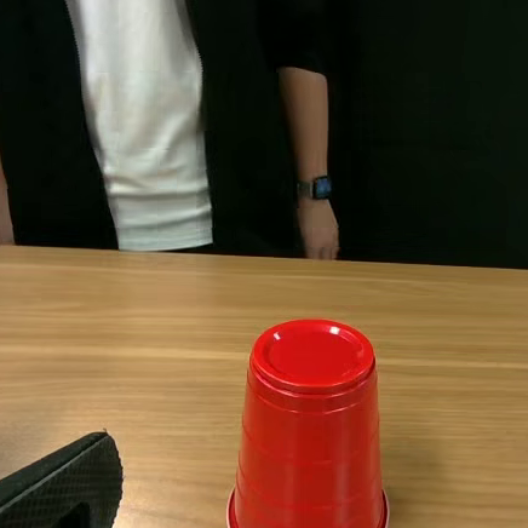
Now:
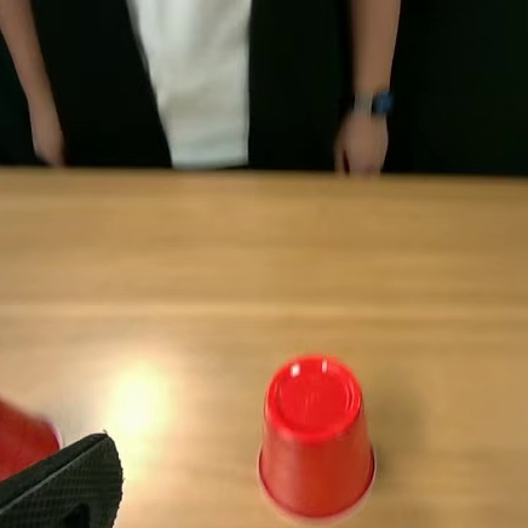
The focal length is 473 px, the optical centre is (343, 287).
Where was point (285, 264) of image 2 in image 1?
[275, 320]
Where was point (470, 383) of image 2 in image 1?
[495, 427]
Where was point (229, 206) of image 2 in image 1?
[220, 276]
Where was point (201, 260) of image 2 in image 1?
[184, 314]
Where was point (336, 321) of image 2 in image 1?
hidden
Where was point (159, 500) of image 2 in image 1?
out of view
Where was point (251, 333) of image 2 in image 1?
[232, 375]
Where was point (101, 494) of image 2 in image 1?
on the gripper
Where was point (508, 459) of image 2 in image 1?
out of view
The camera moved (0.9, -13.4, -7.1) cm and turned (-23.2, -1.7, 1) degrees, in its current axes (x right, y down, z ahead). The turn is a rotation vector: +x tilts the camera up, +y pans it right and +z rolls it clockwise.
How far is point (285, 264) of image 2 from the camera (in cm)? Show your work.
Same point in image 1: (275, 320)
Lens distortion: small
Without the rotation = (275, 320) rotated by (23.2, 1.7, -1) degrees = (285, 124)
Parallax in y = 124 - 264 = -140 px
Pixels from centre = 124 - 287 = -163 px
Depth = (focal length * move down - pixels from centre * move ahead) / parallax = (473 * (-13.4) - (-163) * (-7.1)) / (-140) = (-6338.2 - 1157.3) / (-140) = -7495.5 / (-140) = 53.5 cm
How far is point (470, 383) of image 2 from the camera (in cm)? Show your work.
Same point in image 1: (495, 427)
Lens distortion: small
Without the rotation = (495, 427) rotated by (23.2, 1.7, -1) degrees = (506, 229)
Parallax in y = 229 - 383 = -154 px
Pixels from centre = 229 - 287 = -58 px
Depth = (focal length * move down - pixels from centre * move ahead) / parallax = (473 * (-13.4) - (-58) * (-7.1)) / (-154) = (-6338.2 - 411.8) / (-154) = -6750 / (-154) = 43.8 cm
